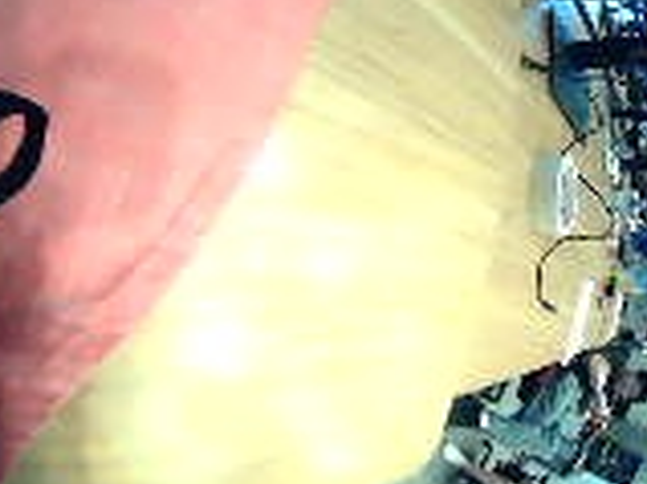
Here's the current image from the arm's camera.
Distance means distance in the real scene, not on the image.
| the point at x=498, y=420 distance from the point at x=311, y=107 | 161.6 cm |
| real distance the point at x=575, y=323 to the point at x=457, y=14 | 77.2 cm |
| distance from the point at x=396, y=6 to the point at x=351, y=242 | 12.7 cm |
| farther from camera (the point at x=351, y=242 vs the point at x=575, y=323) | The point at x=575, y=323 |
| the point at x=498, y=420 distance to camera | 119.3 cm |
